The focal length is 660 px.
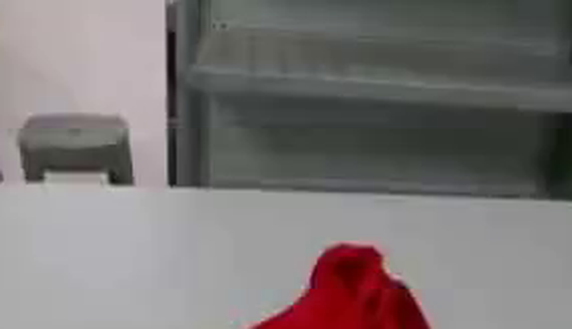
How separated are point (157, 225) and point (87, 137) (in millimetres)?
1125

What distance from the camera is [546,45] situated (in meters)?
1.62

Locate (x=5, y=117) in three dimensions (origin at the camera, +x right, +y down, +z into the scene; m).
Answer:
(-0.767, -0.125, 1.877)

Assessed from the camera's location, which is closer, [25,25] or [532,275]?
[532,275]

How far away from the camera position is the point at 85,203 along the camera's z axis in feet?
1.81

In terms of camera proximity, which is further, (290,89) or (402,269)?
(290,89)

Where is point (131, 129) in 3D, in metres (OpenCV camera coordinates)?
(-0.425, -0.093, 1.880)

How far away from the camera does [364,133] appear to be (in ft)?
5.45

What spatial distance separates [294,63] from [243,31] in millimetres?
269

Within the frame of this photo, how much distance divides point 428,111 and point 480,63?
21.4cm

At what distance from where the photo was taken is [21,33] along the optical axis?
5.914ft

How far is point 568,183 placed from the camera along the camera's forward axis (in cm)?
162.7

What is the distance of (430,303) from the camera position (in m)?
0.44

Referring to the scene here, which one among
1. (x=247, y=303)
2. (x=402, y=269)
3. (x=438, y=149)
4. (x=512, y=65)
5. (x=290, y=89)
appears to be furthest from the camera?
(x=438, y=149)

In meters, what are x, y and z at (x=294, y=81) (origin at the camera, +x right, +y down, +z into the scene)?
(0.017, -0.153, 1.261)

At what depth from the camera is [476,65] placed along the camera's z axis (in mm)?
1448

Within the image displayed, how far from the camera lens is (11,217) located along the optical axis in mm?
522

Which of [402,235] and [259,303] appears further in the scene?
[402,235]

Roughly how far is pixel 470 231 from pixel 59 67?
1.52 m

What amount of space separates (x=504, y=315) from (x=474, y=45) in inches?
50.51

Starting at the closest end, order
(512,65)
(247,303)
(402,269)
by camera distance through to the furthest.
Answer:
(247,303)
(402,269)
(512,65)

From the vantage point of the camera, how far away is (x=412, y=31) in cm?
159.7

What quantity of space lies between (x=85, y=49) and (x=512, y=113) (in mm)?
1125
